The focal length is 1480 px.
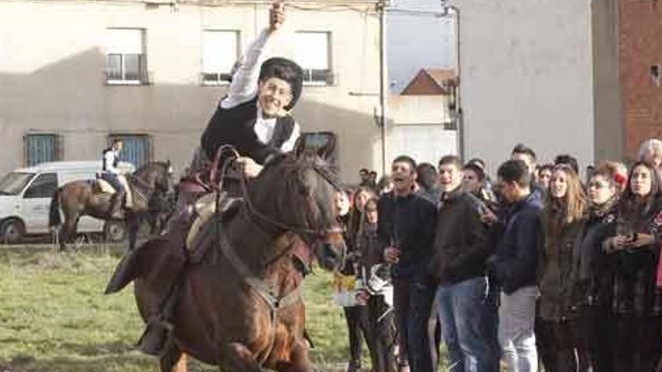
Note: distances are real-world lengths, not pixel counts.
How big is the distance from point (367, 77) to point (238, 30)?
14.0ft

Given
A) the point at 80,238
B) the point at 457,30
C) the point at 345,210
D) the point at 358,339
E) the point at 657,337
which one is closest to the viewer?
the point at 345,210

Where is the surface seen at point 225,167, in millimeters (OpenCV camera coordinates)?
(-705, -123, 9917)

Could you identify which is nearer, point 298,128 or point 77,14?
point 298,128

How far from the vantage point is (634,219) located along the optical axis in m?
10.4

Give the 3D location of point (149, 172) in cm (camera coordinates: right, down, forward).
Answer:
(-379, -27, 3088)

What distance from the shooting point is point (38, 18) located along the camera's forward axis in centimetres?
4095

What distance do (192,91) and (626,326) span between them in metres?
33.2

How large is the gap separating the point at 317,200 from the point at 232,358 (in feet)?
3.83

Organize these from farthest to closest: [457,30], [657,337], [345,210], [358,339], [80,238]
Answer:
[457,30]
[80,238]
[358,339]
[657,337]
[345,210]

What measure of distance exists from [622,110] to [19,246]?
47.8 feet

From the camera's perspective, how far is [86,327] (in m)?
16.9

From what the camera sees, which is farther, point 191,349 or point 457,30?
point 457,30

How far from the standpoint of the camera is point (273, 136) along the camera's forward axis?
998 cm

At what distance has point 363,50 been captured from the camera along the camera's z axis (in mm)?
44980

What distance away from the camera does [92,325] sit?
17.0 m

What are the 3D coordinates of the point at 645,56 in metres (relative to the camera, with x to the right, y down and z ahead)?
(7.49, -3.07, 35.26)

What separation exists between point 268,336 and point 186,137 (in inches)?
1338

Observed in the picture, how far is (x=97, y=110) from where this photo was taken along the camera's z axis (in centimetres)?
4188

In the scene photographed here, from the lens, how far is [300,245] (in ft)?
30.0

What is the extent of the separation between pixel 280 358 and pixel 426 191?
309 centimetres

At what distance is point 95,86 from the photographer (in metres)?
41.8
